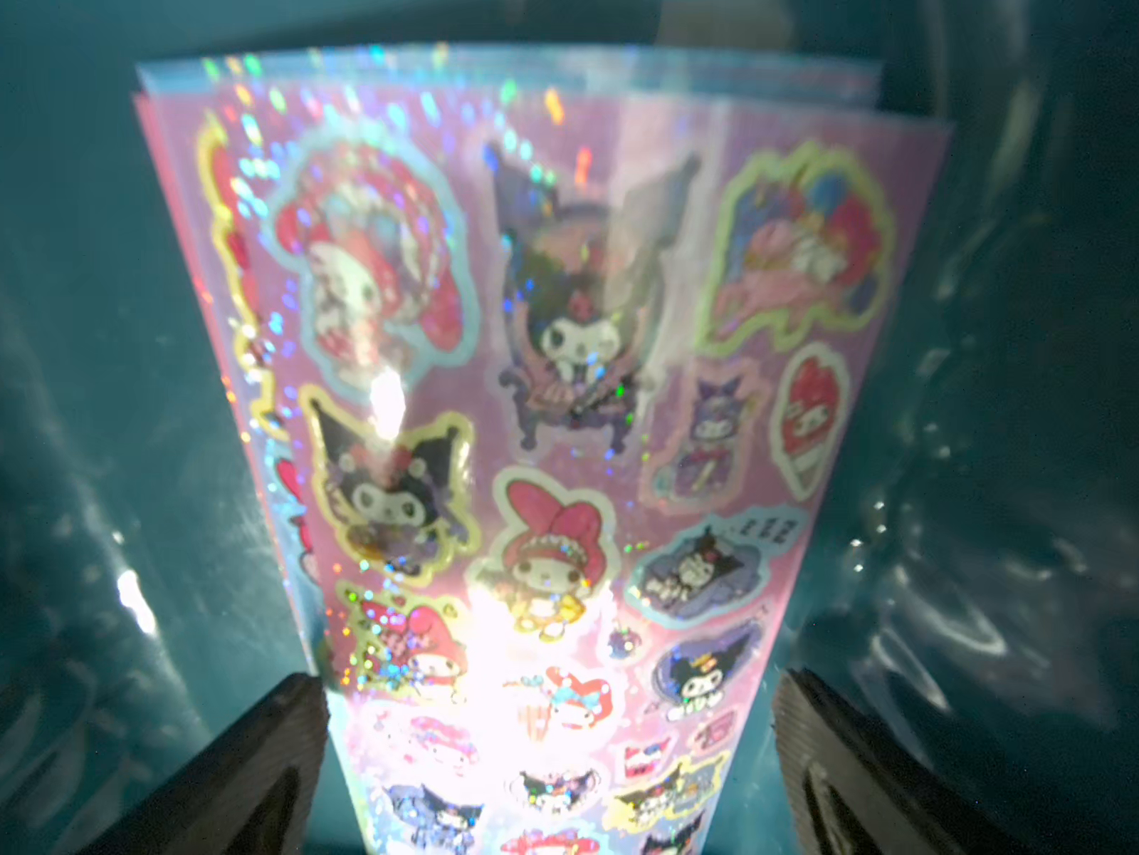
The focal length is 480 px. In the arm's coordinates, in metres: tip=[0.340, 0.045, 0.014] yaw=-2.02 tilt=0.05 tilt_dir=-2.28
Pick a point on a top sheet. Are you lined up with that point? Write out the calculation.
Top sheet: at (548, 370)
Spot straight below the gripper: (543, 696)
Error right in the image ≈ -0.001 m
Error up in the image ≈ 0.066 m
Image right, in the arm's axes = (cos(yaw), sin(yaw)) = (cos(-2.02), sin(-2.02)) = (-0.434, -0.901)
Image up, in the arm's axes = (-sin(yaw), cos(yaw)) = (0.901, -0.434)
Move = error right × image right + error up × image up = -0.001 × (-0.434, -0.901) + 0.066 × (0.901, -0.434) = (0.060, -0.028) m
Target = tip + move = (0.340, 0.045) + (0.060, -0.028) = (0.400, 0.017) m
Length of the move = √(0.060² + (-0.028)²) = 0.066 m
Lined up (within 0.02 m)? 0.066 ≥ 0.02, so no
